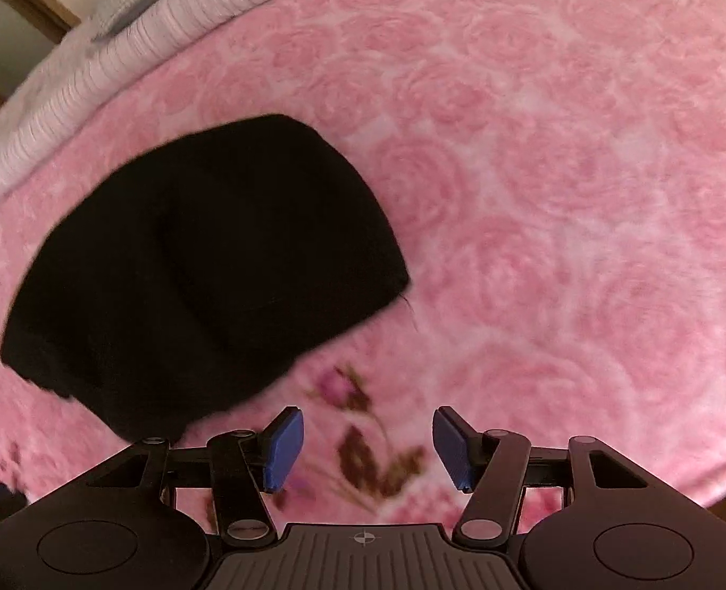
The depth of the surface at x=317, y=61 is 0.466 meters.
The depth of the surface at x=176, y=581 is 0.041 meters.
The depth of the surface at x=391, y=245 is 0.301 meters.
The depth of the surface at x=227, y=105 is 0.498 meters.
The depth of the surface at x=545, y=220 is 0.307 meters.
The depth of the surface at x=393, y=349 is 0.313 meters.
